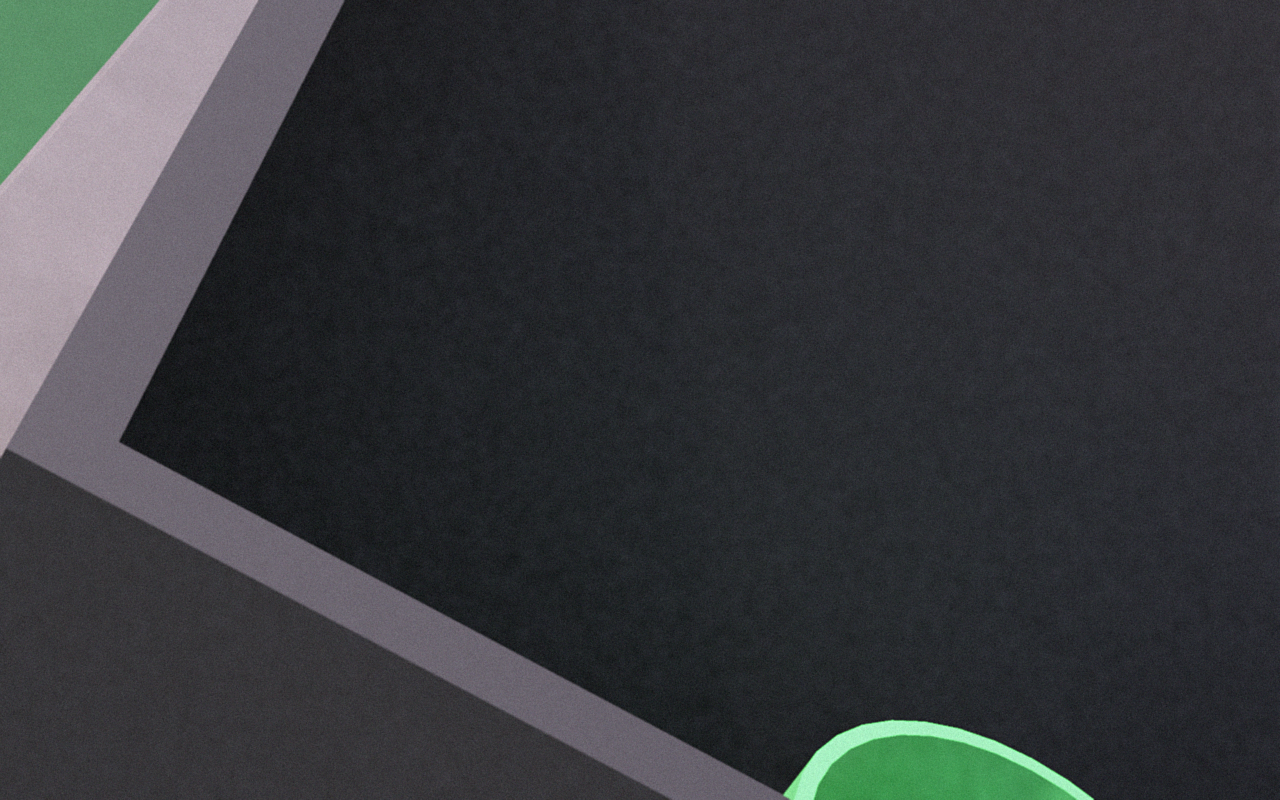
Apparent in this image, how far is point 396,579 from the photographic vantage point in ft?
2.20

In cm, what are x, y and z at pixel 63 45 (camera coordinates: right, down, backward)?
(-41.1, -25.2, -235.5)

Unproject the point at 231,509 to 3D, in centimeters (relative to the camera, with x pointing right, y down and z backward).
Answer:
(-3.9, 1.0, -31.5)

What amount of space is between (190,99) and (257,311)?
0.515 feet

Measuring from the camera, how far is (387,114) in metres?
0.61

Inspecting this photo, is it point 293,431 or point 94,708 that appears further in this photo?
point 293,431

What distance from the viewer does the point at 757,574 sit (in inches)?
25.88

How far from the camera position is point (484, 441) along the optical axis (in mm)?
650

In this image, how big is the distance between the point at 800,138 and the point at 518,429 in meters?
0.09

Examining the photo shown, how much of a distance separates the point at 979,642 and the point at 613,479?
0.263 feet

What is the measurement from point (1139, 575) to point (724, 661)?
86mm

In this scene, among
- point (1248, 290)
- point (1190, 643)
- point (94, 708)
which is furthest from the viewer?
point (1190, 643)

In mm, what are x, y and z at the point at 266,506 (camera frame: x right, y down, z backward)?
(-75, 21, -666)

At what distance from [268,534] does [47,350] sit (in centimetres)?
38.3

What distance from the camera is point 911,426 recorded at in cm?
63.4

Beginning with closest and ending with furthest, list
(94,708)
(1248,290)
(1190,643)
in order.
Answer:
(94,708) < (1248,290) < (1190,643)

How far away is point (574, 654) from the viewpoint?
26.55 inches

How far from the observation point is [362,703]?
31.5 centimetres

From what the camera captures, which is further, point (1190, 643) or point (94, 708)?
point (1190, 643)

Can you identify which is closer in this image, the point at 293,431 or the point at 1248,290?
the point at 1248,290

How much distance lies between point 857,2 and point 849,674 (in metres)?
0.15

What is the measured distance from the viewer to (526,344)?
637 millimetres

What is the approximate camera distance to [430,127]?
61.5cm
